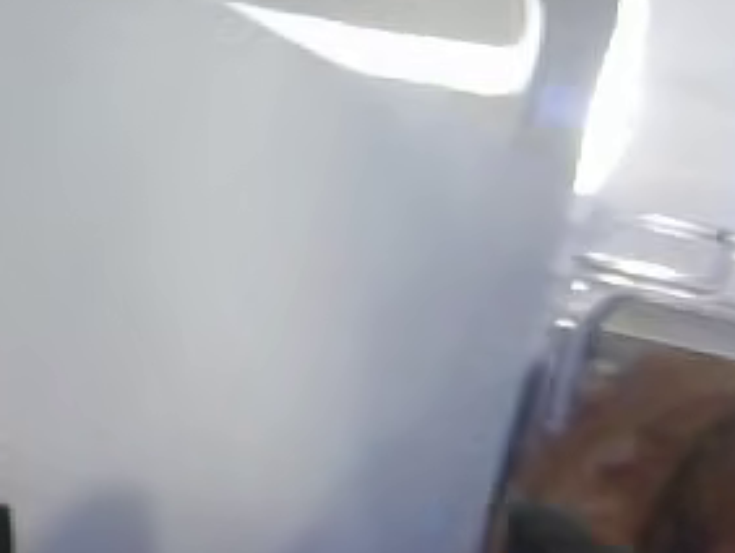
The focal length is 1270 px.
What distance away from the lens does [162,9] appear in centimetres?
22.9

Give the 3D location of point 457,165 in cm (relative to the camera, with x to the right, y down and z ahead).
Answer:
(1.6, -2.0, 23.4)

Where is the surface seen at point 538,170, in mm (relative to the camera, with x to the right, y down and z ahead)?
(31, -19, 235)

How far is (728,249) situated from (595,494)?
6.1 centimetres

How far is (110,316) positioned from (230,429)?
3.0 cm

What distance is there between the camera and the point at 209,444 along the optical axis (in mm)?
231

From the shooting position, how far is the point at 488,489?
0.771ft

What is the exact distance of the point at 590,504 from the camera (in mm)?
170

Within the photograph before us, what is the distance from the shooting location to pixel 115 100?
0.23 metres

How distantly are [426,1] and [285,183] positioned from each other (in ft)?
0.14

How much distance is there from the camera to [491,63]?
9.23 inches

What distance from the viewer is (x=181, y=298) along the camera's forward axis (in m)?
0.23

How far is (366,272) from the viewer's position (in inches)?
9.16

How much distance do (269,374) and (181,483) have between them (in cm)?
2.6

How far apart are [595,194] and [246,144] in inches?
2.54

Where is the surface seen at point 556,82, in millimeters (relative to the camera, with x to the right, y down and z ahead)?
(34, -35, 236)

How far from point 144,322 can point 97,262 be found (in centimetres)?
1.4

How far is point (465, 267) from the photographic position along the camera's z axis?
0.23m
